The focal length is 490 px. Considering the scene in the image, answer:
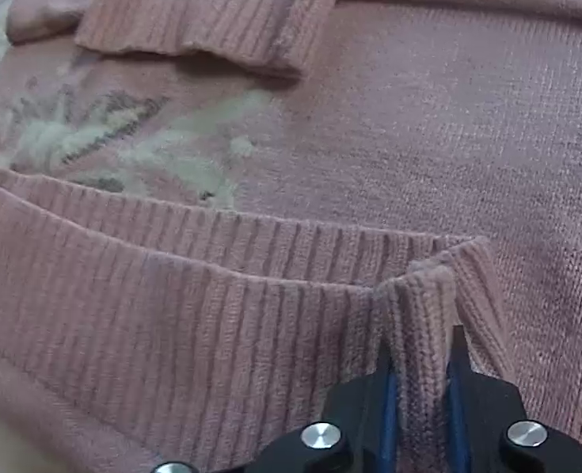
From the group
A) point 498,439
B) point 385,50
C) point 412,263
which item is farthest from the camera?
point 385,50

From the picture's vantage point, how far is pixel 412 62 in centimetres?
18.5

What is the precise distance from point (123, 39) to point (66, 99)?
48 mm

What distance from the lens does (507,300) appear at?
136 mm

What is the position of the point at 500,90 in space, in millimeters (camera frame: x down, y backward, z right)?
(-55, -163, 76)

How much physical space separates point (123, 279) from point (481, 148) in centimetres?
15.2

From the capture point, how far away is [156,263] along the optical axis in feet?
0.637

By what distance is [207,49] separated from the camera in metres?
0.221

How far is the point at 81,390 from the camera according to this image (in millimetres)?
195

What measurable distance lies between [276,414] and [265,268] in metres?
0.052

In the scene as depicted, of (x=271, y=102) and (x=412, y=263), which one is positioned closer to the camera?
(x=412, y=263)

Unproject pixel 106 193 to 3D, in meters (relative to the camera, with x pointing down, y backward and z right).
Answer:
(-0.018, -0.216, -0.087)

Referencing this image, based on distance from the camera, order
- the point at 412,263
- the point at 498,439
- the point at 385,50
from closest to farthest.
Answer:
the point at 498,439 < the point at 412,263 < the point at 385,50

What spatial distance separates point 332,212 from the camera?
17.5cm

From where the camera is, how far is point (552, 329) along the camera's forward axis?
0.126 meters

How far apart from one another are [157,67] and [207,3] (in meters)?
0.041

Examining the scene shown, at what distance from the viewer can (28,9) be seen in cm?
31.3

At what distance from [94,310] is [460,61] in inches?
7.34

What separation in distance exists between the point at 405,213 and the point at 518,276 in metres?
0.045

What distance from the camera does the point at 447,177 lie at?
16.0 centimetres

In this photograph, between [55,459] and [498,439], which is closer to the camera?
[498,439]

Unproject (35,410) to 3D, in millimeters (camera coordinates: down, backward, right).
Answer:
(82, -201, -128)
